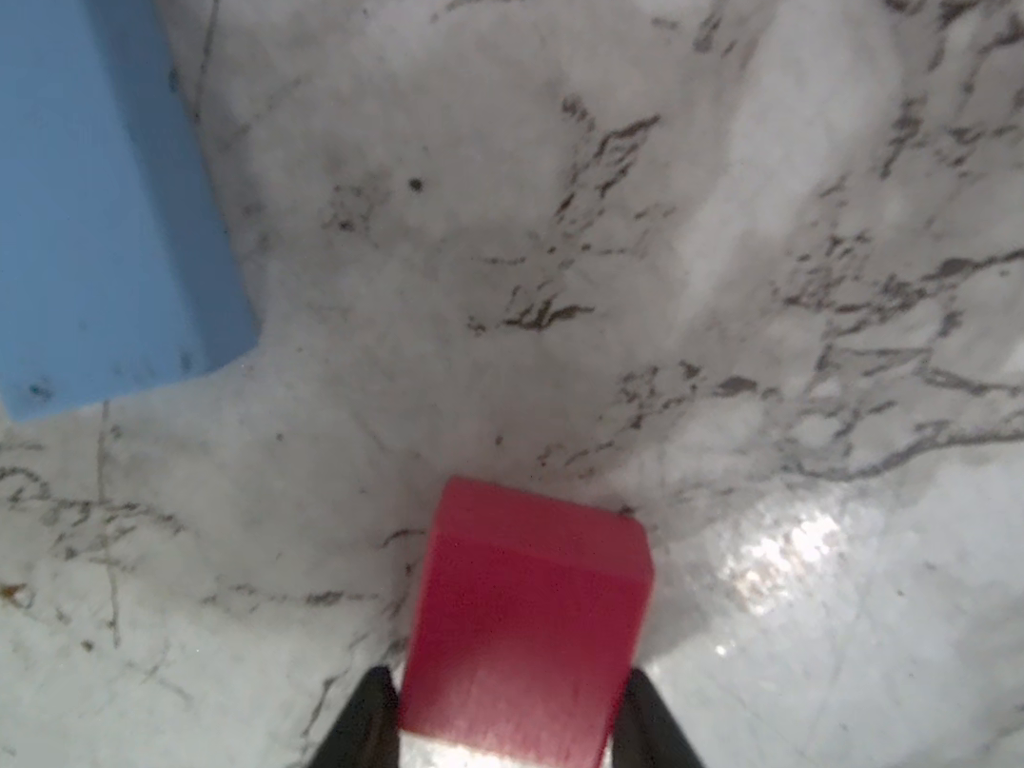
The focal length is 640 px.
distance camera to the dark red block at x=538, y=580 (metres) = 0.08
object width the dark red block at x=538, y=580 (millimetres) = 29
